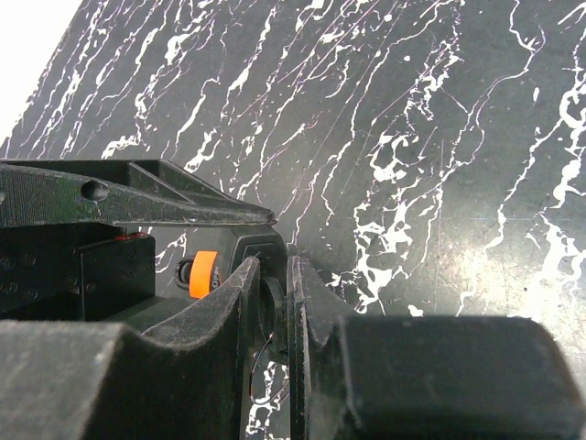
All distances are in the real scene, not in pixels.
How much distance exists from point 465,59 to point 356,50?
94 millimetres

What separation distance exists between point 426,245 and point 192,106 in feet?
0.945

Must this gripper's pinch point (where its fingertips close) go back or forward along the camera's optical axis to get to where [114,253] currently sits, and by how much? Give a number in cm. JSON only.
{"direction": "forward", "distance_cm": 4.0}

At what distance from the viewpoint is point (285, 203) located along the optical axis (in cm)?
31.9

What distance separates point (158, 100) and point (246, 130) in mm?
142

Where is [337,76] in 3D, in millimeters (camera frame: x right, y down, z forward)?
(40, -134, 327)

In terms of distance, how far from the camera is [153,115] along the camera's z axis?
42.3 centimetres

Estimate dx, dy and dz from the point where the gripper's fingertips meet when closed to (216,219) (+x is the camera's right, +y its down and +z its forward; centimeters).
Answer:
(-2.7, -1.9, 1.5)

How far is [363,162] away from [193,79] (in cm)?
23.3

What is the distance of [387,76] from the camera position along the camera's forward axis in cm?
30.6

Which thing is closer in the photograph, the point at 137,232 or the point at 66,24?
the point at 137,232

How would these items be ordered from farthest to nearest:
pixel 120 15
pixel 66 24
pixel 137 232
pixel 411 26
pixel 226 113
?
pixel 66 24 > pixel 120 15 > pixel 226 113 > pixel 411 26 > pixel 137 232

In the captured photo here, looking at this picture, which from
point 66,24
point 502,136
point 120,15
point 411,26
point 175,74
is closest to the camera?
point 502,136

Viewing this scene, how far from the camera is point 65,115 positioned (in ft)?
1.651

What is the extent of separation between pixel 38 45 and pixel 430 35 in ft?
1.935

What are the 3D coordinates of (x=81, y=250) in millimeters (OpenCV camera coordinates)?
(-103, 13, 173)

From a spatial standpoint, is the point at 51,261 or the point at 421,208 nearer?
the point at 51,261

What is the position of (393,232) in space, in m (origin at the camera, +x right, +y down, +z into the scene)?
(0.076, 0.007, 0.274)

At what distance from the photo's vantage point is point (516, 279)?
23.3cm

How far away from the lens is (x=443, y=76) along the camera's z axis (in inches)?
11.23

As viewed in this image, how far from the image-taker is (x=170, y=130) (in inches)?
15.90

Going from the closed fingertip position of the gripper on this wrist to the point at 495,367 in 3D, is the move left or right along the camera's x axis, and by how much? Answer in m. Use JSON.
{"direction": "right", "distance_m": 0.026}

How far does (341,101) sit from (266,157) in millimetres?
84

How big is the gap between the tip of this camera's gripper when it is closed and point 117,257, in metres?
0.095

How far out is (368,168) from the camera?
0.965ft

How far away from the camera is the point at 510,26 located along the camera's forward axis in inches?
10.71

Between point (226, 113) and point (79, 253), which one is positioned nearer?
point (79, 253)
